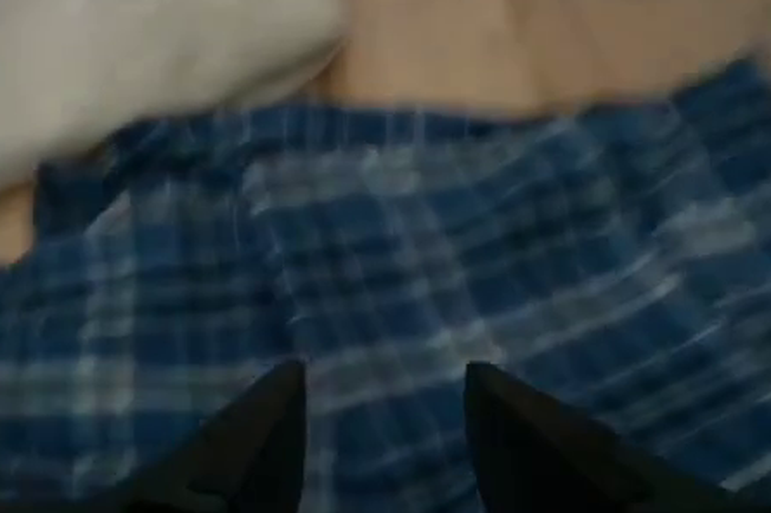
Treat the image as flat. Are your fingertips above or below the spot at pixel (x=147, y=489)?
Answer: above
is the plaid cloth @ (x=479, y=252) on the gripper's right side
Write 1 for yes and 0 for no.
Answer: 1
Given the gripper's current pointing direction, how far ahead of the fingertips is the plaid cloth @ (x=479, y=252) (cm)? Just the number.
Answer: 18.8
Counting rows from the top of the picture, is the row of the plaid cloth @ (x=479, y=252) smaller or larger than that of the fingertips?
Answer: smaller
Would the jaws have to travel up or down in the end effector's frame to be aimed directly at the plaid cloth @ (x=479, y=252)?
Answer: down
